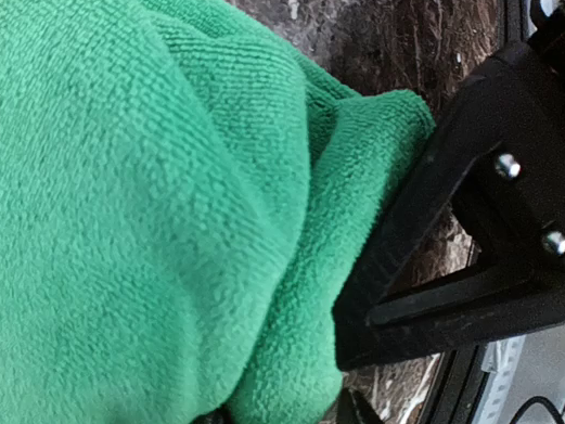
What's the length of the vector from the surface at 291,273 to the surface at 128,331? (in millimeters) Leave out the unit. 37
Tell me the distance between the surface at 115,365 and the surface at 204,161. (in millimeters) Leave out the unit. 46
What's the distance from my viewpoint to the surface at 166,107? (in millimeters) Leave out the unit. 63
